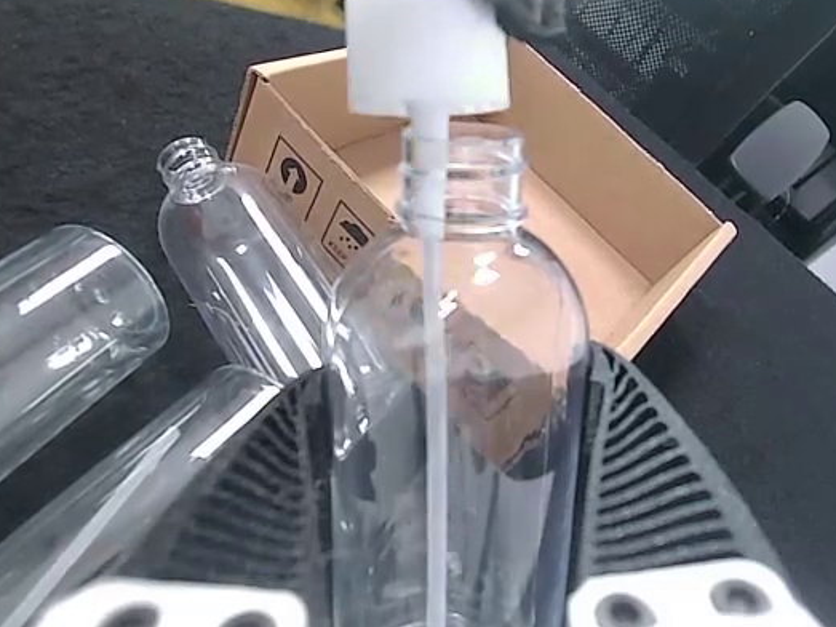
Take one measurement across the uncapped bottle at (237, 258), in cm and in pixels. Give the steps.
True size ≈ 4.2 cm
Edge pixels: (187, 290), (296, 221)
Apparent size = √((296 − 187)² + (290 − 221)²) = 129 px
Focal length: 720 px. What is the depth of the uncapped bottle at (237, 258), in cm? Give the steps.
Distance = focal length × true size / apparent size = 720 × 4.2 / 129 = 23.4 cm
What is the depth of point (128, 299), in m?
0.19
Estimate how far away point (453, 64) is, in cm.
9.9
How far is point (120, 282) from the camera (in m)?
0.19
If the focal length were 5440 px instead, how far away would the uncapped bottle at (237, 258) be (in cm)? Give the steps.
Distance = focal length × true size / apparent size = 5440 × 4.2 / 129 = 177.1 cm
